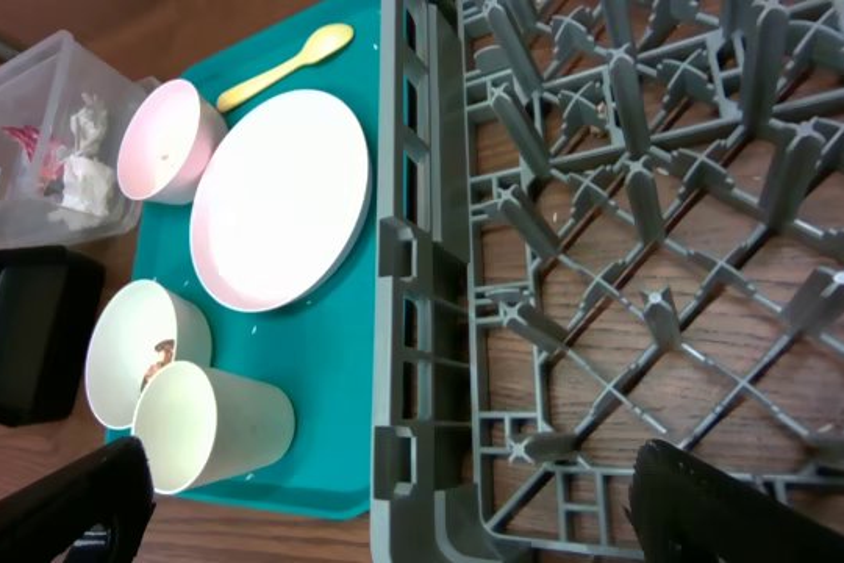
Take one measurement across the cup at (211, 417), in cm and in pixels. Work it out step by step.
Real size ≈ 7.3 cm
Endpoints: (196, 365), (229, 478)
Size in pixels = √((229 - 196)² + (478 - 365)²) = 118 px
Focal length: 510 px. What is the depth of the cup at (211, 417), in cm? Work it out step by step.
Distance = focal length × real size / size in pixels = 510 × 7.3 / 118 = 31.6 cm
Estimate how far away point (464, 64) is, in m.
0.346
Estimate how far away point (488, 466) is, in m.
0.277
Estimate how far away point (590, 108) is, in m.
0.287
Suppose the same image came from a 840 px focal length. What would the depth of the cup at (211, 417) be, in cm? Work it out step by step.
Distance = focal length × real size / size in pixels = 840 × 7.3 / 118 = 52.0 cm
